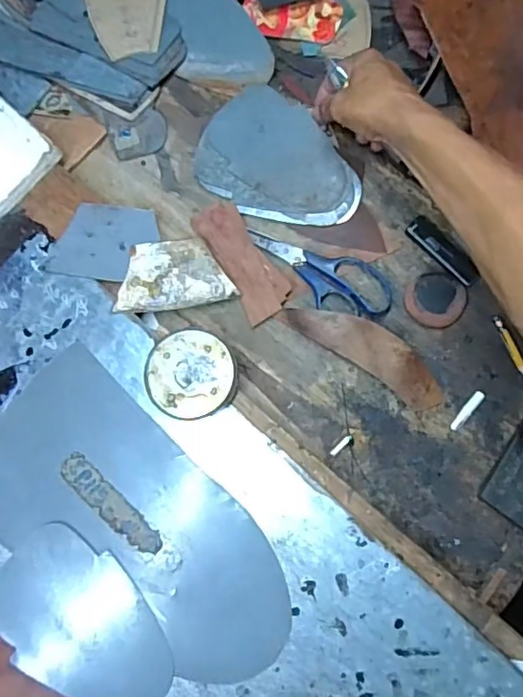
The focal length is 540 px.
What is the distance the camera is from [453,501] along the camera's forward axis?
47.6cm

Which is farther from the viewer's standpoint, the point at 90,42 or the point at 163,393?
the point at 90,42

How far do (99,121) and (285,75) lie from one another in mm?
200

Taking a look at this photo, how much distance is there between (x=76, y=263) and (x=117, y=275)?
0.133ft

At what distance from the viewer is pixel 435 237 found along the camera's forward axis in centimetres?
51.1

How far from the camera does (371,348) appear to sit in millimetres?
487

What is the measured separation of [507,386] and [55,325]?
0.42 meters

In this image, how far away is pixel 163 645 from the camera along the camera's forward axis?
1.481 feet

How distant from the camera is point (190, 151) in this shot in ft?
1.80

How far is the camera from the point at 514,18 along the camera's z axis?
525mm

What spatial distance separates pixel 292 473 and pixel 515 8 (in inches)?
19.83

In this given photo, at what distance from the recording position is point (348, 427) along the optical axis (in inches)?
19.54

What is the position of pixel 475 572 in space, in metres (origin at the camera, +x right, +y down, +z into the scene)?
(0.185, 0.192, 0.465)

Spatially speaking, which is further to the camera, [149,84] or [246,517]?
[149,84]

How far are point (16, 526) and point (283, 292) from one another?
12.17 inches

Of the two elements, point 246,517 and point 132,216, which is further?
point 132,216

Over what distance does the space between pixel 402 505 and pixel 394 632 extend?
10.0 centimetres

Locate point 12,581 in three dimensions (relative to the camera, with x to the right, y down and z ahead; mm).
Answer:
(-205, 192, 460)

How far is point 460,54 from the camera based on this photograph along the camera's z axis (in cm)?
52.9

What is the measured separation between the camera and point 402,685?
1.401 ft

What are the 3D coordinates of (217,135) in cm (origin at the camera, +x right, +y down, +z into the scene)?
(-4.3, -21.1, 53.5)
